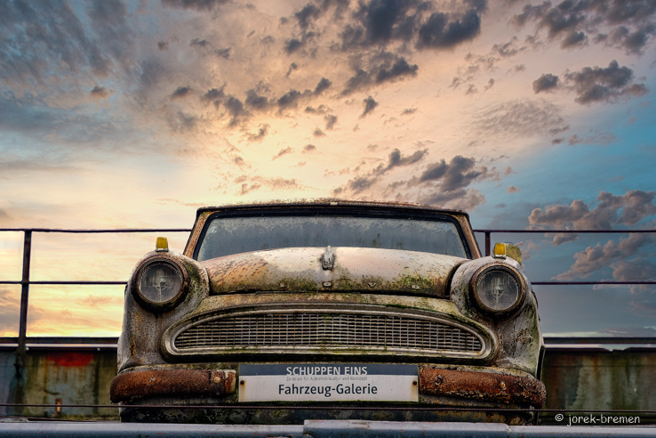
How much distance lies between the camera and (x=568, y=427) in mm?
2080

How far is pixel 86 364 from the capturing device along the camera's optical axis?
614cm

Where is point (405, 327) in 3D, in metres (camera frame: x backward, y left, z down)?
(-2.83, -0.38, 0.53)

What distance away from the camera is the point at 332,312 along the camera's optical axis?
2.80 m

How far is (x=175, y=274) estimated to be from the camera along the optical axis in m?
2.93

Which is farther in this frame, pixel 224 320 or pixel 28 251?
pixel 28 251

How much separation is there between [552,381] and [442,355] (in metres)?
3.75

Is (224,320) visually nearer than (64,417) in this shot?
Yes

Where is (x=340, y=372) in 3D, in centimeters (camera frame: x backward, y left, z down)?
(-271, -6, 72)

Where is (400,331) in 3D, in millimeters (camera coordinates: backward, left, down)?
(-2820, -356, 553)

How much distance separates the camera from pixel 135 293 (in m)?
2.92

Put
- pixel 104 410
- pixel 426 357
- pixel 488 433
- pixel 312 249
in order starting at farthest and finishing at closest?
pixel 104 410
pixel 312 249
pixel 426 357
pixel 488 433

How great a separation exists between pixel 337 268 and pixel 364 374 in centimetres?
58

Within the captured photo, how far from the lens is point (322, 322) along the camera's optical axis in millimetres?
2801

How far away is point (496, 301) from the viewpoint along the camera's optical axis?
289 centimetres

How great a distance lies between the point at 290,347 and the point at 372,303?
1.49 ft

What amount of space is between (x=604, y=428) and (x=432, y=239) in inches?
78.5

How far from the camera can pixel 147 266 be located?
9.64ft

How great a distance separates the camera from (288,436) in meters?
1.95

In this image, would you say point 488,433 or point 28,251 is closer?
point 488,433

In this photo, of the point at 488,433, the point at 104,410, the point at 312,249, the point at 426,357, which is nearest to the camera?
the point at 488,433

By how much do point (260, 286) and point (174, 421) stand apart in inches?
30.3

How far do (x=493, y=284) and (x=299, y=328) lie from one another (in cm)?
101
